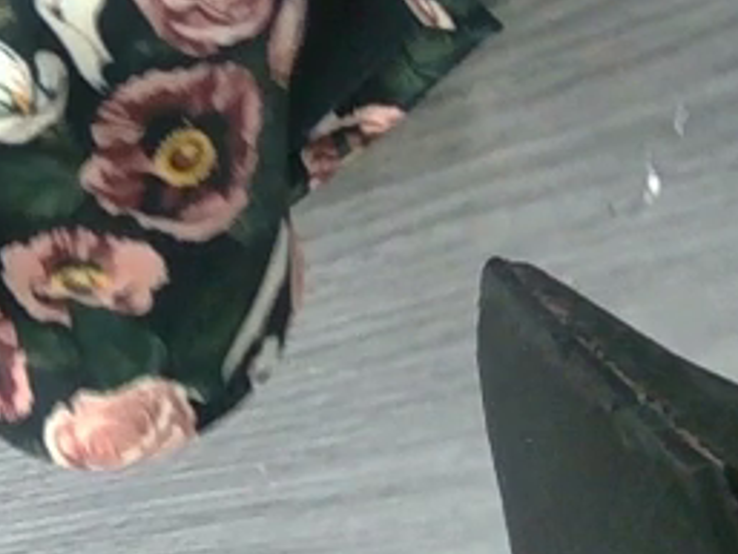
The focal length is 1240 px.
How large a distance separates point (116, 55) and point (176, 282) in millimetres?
29

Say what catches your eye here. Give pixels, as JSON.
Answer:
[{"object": "rolled floral tie", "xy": [107, 101]}]

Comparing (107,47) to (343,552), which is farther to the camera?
(343,552)

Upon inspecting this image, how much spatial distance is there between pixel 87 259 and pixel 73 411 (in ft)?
0.066

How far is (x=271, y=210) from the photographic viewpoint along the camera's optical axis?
0.149 metres

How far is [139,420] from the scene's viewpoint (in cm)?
14.9

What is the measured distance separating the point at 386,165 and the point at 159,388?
0.065 m

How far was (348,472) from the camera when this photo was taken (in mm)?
230

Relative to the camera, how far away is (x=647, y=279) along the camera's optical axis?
0.191 meters

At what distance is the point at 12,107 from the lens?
128mm

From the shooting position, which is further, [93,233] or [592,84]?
[592,84]

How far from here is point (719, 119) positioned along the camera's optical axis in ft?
0.576

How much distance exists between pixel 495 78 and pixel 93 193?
72mm

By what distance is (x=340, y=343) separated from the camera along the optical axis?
21.8cm

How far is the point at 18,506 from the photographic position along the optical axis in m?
0.271

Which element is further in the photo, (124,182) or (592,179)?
(592,179)

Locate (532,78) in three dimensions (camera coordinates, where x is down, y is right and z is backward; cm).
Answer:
(-2.9, 2.3, -18.2)

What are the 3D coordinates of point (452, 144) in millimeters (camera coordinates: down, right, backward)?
(-20, 12, -192)
